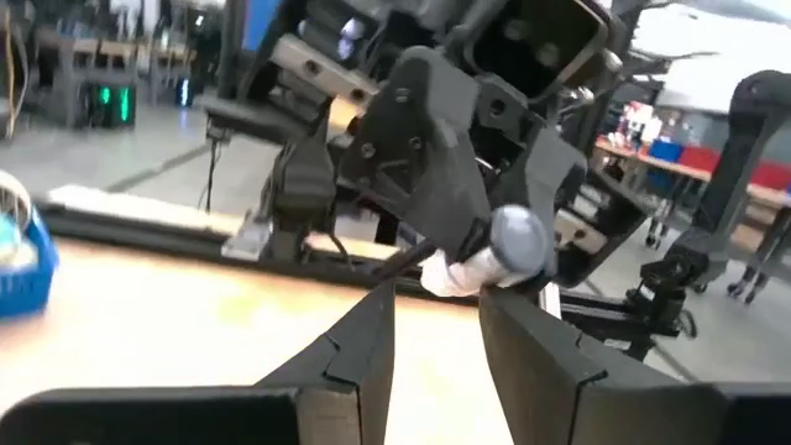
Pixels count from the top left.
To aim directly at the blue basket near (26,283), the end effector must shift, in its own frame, down.
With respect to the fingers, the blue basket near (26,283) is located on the left.
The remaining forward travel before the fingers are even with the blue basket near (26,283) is 0.219 meters.
